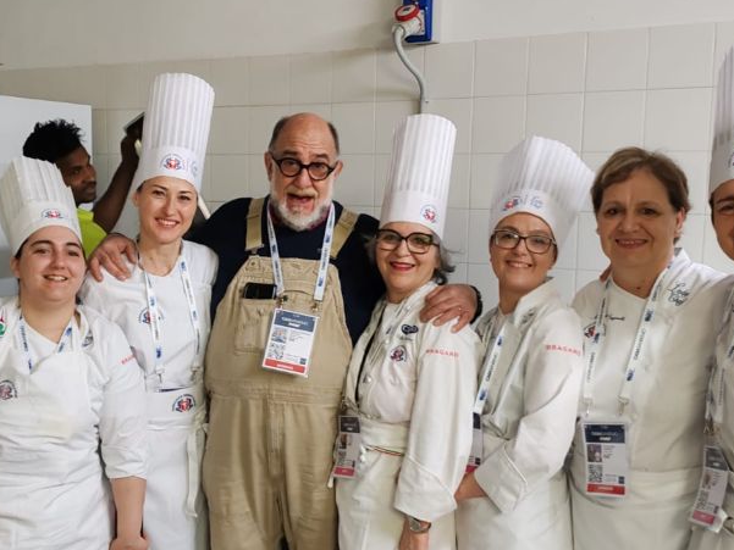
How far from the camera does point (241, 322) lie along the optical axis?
7.23 feet

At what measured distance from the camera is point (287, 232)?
2302mm

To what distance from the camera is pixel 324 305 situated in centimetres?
220

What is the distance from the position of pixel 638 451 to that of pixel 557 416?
0.60 ft

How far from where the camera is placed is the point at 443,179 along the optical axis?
221 centimetres

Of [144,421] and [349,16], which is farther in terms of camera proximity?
[349,16]

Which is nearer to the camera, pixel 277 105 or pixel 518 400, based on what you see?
pixel 518 400

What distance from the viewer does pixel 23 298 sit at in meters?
2.03

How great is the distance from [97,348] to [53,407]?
18 cm

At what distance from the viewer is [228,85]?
11.1 ft

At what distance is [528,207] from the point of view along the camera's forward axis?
2043 mm

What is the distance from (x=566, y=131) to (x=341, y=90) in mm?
834

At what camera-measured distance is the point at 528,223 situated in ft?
6.71

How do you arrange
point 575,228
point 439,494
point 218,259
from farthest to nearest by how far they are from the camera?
point 575,228, point 218,259, point 439,494

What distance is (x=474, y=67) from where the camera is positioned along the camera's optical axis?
115 inches

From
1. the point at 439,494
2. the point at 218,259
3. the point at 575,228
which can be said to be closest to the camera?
the point at 439,494

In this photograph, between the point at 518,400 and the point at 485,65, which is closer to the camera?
the point at 518,400

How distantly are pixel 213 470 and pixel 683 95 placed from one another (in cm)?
175

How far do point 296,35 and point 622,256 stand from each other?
5.87 feet

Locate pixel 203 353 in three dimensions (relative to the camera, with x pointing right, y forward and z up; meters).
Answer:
(-0.43, 2.28, -0.21)

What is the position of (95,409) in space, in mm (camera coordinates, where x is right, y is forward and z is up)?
(-641, 2048, -318)

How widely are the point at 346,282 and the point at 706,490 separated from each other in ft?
3.20

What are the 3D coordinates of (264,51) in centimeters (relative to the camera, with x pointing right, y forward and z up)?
(-39, 331, 85)
